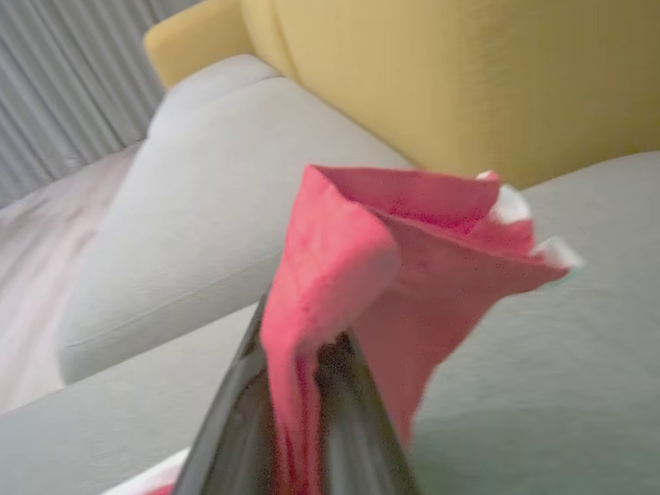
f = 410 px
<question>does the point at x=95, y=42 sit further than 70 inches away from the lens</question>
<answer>yes</answer>
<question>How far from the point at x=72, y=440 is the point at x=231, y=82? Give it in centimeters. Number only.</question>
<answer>157.9</answer>
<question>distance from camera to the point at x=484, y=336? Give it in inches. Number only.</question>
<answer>10.0</answer>
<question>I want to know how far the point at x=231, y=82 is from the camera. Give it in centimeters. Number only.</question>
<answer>163.5</answer>
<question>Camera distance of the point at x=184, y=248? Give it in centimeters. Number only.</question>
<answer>54.7</answer>
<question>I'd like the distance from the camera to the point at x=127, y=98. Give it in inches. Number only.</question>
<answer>126.1</answer>
